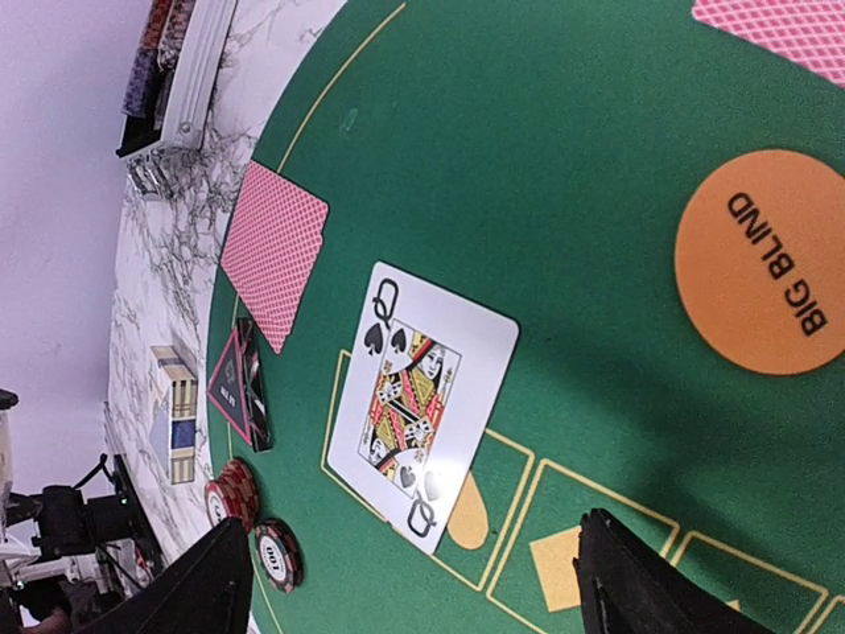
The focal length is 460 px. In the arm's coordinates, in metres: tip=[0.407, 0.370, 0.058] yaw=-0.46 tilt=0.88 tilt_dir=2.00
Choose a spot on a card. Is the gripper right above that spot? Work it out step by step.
Card: at (432, 350)
Going straight down, the gripper lands at: (512, 495)
Gap right in the image ≈ -0.030 m
Gap up in the image ≈ 0.042 m
Image right, in the arm's axes = (cos(yaw), sin(yaw)) = (cos(-0.46), sin(-0.46)) = (0.896, -0.444)
Image up, in the arm's axes = (-sin(yaw), cos(yaw)) = (0.444, 0.896)
Move = gap right × image right + gap up × image up = -0.030 × (0.896, -0.444) + 0.042 × (0.444, 0.896) = (-0.008, 0.051) m
New position = tip + move = (0.407, 0.370) + (-0.008, 0.051) = (0.399, 0.421) m
Length of the move = √((-0.008)² + 0.051²) = 0.052 m
Lined up (within 0.02 m)? 0.052 ≥ 0.02, so no
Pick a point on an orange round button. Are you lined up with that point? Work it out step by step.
Orange round button: at (761, 231)
Going straight down, the gripper lands at: (512, 495)
Gap right in the image ≈ 0.068 m
Gap up in the image ≈ 0.067 m
Image right, in the arm's axes = (cos(yaw), sin(yaw)) = (cos(-0.46), sin(-0.46)) = (0.896, -0.444)
Image up, in the arm's axes = (-sin(yaw), cos(yaw)) = (0.444, 0.896)
Move = gap right × image right + gap up × image up = 0.068 × (0.896, -0.444) + 0.067 × (0.444, 0.896) = (0.091, 0.030) m
New position = tip + move = (0.407, 0.370) + (0.091, 0.030) = (0.498, 0.400) m
Length of the move = √(0.091² + 0.030²) = 0.096 m
Lined up (within 0.02 m)? 0.096 ≥ 0.02, so no
